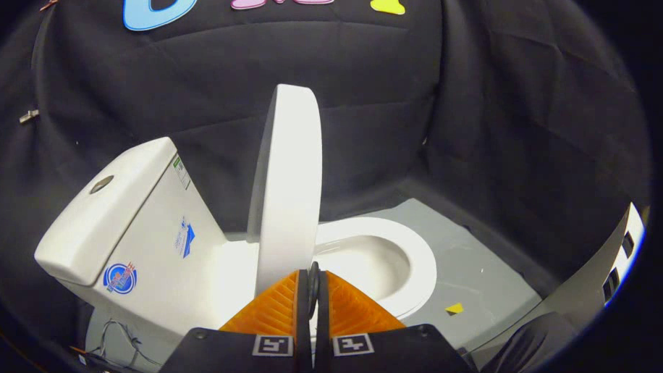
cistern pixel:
(x=131, y=233)
